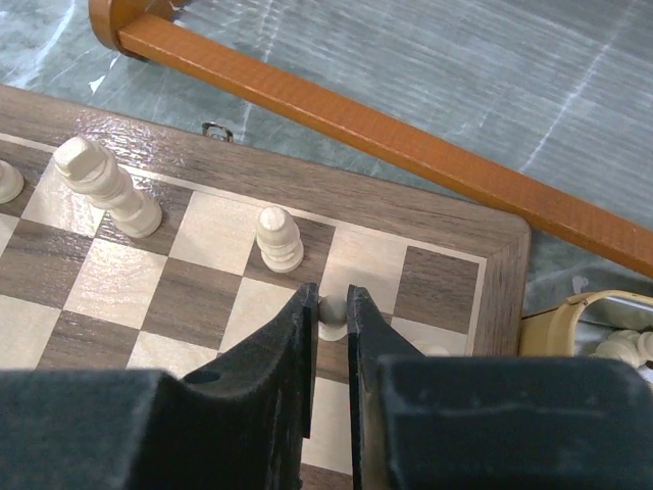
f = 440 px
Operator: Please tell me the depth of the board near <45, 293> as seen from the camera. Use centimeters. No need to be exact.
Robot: 17 cm
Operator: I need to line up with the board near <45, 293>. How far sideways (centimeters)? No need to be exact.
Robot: Left: 11 cm
